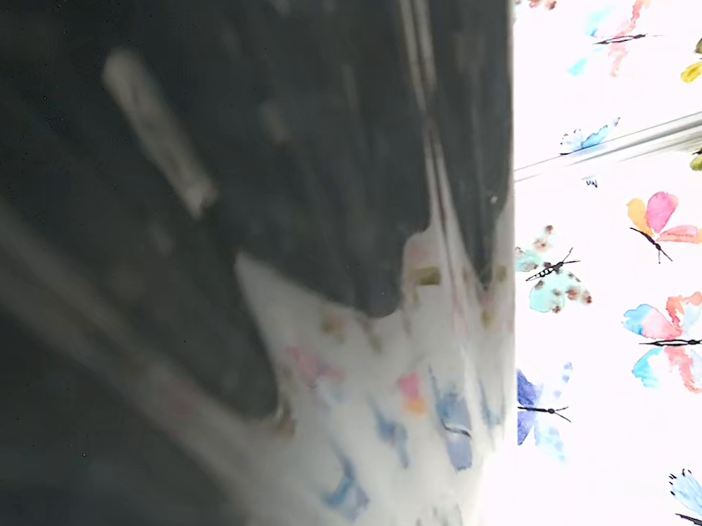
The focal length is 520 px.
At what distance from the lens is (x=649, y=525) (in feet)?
2.23

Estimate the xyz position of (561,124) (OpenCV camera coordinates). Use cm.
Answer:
(34.4, -21.1, 82.6)

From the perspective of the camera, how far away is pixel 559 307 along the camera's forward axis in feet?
2.67

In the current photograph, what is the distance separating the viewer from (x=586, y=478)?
0.72 meters

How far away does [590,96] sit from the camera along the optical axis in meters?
0.79

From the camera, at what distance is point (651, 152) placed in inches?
34.18

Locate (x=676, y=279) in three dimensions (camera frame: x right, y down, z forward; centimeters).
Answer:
(50.9, 2.4, 78.9)

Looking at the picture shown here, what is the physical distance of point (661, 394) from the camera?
0.74 meters

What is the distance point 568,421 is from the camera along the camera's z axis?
2.458ft

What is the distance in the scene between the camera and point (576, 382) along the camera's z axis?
2.514 feet

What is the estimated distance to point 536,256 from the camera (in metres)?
0.85
